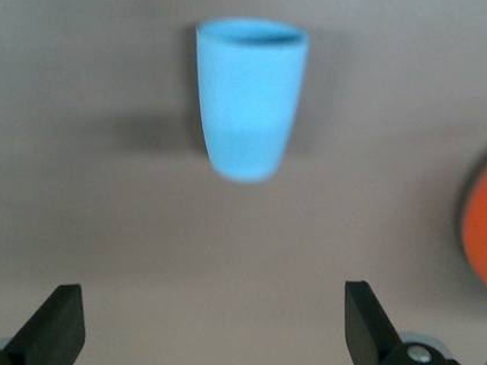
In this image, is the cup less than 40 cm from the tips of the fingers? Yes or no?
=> Yes
